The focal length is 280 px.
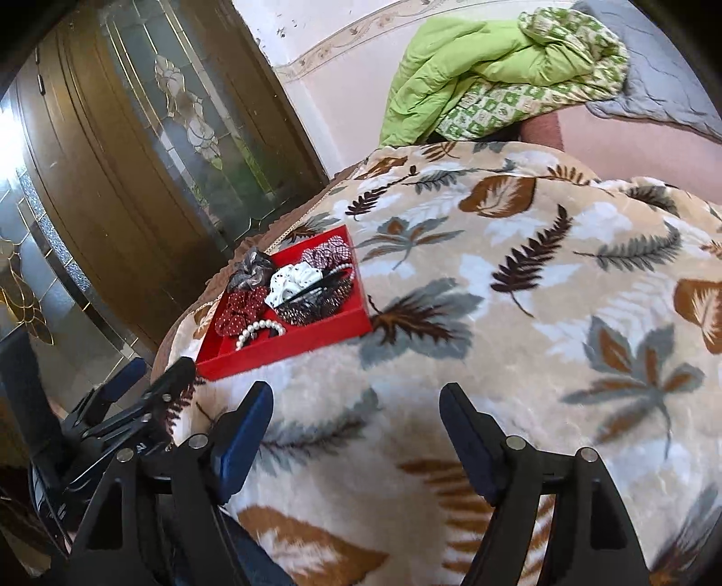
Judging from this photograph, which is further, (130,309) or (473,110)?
(130,309)

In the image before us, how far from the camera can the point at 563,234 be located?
29.8 cm

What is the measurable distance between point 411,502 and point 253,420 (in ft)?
0.46

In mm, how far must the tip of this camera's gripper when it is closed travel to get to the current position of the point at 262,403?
46

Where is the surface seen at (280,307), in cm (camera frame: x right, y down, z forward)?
(-9.5, -0.6, 34.1)

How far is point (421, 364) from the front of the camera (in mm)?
248

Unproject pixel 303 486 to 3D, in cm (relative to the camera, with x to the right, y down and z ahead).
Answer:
(-4.4, 14.7, 19.7)

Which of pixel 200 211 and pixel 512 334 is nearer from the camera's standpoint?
pixel 512 334

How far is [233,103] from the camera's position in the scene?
2.496ft

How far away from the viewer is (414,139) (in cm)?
61.3

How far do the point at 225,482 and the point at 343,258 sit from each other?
370 mm

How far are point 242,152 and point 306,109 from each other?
359 mm

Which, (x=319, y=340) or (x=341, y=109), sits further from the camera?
(x=341, y=109)

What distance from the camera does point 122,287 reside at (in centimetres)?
64.5

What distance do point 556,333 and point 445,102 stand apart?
0.63 m

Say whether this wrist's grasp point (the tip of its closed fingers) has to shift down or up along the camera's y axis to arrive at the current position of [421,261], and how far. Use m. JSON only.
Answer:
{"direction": "up", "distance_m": 0.106}

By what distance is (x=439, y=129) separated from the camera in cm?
58.4

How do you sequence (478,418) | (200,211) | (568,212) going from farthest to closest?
(200,211) > (568,212) > (478,418)

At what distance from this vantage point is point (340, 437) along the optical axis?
0.714ft

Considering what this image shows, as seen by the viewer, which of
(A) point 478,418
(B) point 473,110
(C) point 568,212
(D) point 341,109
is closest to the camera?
(A) point 478,418

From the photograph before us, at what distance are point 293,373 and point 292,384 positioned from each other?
15 mm

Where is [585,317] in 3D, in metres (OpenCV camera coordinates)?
(0.232, 0.005, 0.208)

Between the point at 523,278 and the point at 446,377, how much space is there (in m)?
0.16

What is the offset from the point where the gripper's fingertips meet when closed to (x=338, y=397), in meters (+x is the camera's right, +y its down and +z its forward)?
(-0.017, 0.043, 0.120)

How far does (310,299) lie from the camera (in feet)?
1.08

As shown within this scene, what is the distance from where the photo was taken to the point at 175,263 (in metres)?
0.77

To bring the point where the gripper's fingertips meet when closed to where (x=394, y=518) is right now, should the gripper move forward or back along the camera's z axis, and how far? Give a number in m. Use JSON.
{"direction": "forward", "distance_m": 0.027}
